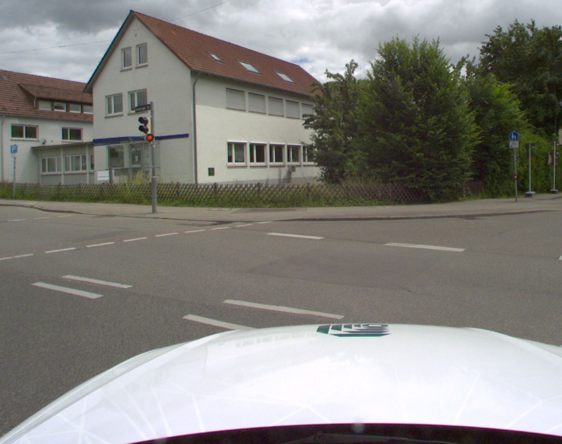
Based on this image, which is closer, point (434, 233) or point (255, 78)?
point (434, 233)

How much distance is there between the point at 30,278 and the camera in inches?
282

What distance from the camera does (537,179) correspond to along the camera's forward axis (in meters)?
26.2

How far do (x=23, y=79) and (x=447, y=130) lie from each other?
1673 inches

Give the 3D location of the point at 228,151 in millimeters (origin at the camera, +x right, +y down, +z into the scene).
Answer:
(-2996, -4229, 26894)

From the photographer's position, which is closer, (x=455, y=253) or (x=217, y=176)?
(x=455, y=253)

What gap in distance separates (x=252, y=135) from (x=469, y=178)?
14772mm

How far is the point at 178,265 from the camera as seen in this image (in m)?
7.49

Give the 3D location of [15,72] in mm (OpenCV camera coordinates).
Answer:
(-24895, -14273, 44367)

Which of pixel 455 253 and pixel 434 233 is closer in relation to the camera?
pixel 455 253

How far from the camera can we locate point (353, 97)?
28598 mm

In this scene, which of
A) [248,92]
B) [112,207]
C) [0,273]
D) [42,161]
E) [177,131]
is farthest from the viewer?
[42,161]

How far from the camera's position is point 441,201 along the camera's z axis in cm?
1826

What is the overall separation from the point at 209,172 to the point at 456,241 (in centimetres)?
1958

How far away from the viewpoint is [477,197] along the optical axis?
20.5 metres

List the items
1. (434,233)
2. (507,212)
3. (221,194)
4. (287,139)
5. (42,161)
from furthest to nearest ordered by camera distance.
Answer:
(42,161) > (287,139) > (221,194) > (507,212) > (434,233)

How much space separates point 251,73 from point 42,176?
2365 centimetres

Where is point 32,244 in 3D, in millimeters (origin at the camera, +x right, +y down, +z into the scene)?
(-5087, 387, 10243)

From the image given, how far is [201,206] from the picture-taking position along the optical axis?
1725 cm

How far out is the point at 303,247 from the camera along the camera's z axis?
824 cm

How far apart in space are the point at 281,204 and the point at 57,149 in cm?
3092

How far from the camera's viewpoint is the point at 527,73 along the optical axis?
1261 inches

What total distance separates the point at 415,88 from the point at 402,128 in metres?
1.94
